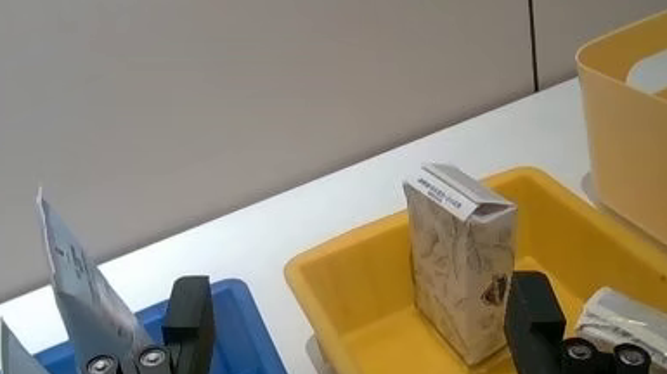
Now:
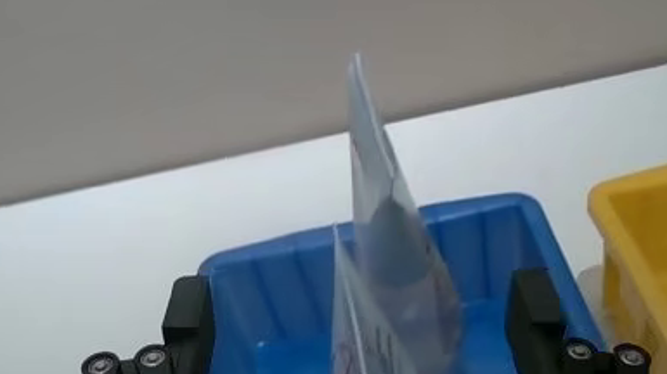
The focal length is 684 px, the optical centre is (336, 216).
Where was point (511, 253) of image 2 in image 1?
[237, 331]
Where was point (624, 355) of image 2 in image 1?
on the gripper
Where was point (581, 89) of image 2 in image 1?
[303, 187]
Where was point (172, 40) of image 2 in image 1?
out of view
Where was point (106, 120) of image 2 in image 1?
out of view
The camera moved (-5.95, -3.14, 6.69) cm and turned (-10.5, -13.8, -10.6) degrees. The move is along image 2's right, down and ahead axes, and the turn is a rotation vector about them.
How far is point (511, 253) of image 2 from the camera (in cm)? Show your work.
Match in image 1: (237, 331)
Lens distortion: small
Without the rotation = (237, 331) rotated by (10.5, 13.8, 10.6) degrees = (395, 200)
Disparity in x = 395 - 511 = -116 px
Pixels from centre = 395 - 336 = 59 px
Depth = (focal length · move right - pixels from centre · move ahead) / disparity = (684 · (-5.95) - 59 · 6.69) / (-116) = (-4069.8 - 394.71) / (-116) = -4464.51 / (-116) = 38.5 cm
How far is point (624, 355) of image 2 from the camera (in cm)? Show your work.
Match in image 1: it moves with the camera, so can't triangulate
Depth by eye ≈ 15.6 cm
